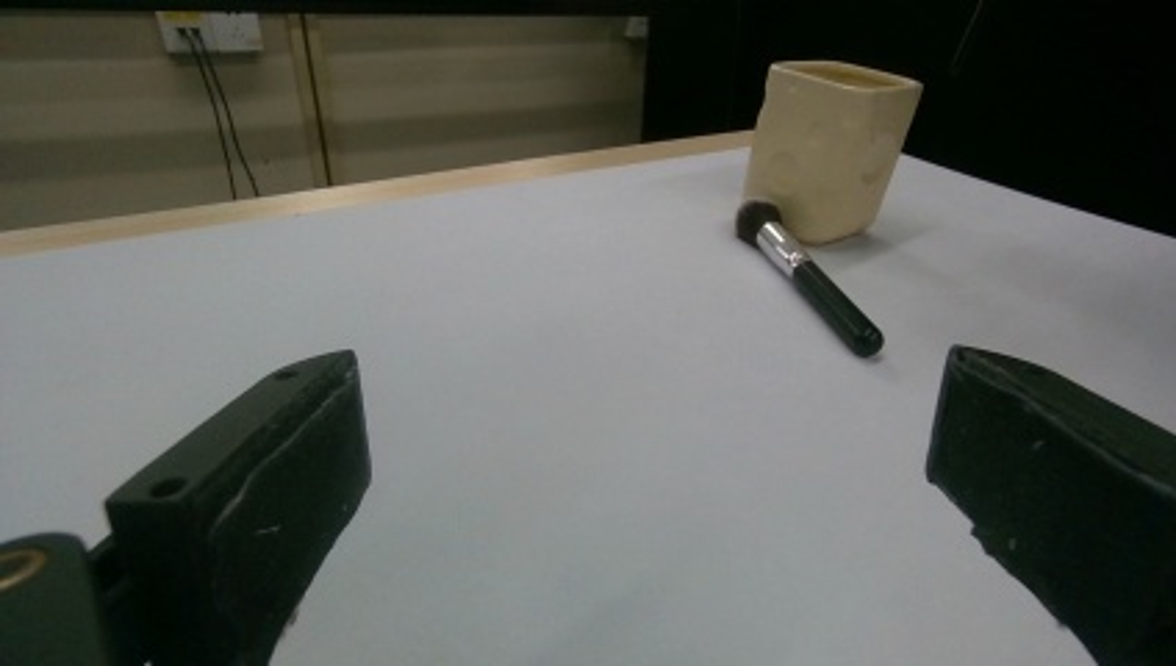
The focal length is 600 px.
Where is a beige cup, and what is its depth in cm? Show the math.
Pixel: (839, 104)
Endpoints: (756, 136), (891, 168)
Span in the image = sqrt((891 - 756)^2 + (168 - 136)^2) = 139 px
Real span: about 9.4 cm
Depth = focal length * real span / span in the image = 600 * 9.4 / 139 = 40.6 cm
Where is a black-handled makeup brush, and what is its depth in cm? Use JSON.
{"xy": [761, 231], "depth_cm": 41.0}
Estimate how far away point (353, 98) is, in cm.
141.7
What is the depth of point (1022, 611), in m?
0.200
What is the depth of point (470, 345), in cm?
30.1
